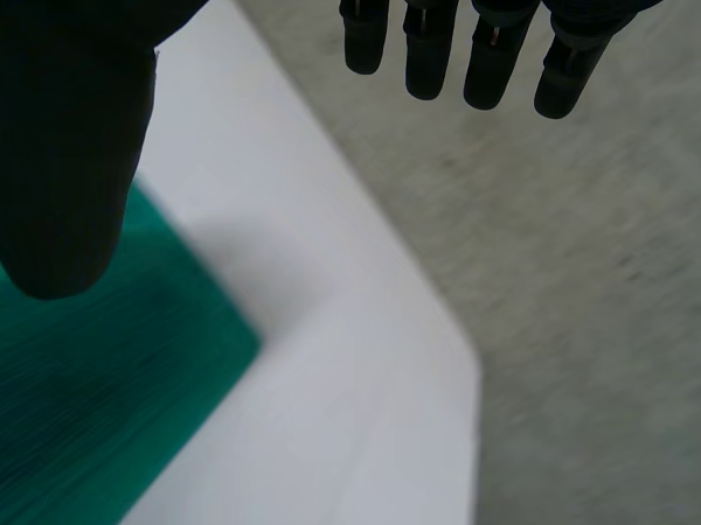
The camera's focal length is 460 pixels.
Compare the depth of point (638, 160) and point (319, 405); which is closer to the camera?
Point (319, 405)
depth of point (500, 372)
Approximately 62.2 cm
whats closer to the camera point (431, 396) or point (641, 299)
Point (431, 396)
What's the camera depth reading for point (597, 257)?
Approximately 54.1 cm
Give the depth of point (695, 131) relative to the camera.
Approximately 47.7 cm
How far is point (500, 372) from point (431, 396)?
Approximately 23.2 cm
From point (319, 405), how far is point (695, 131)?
Approximately 47.8 cm
